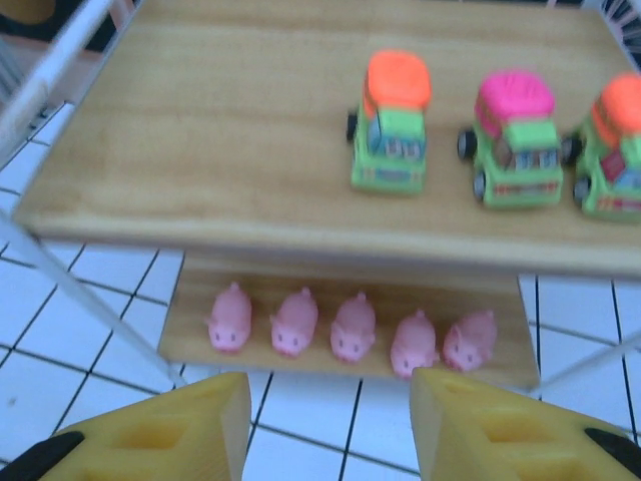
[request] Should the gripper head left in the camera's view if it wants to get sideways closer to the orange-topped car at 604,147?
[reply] no
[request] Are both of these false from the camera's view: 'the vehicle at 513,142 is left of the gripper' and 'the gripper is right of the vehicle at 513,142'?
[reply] yes
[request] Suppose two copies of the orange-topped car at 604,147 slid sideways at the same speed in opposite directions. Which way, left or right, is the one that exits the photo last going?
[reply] left
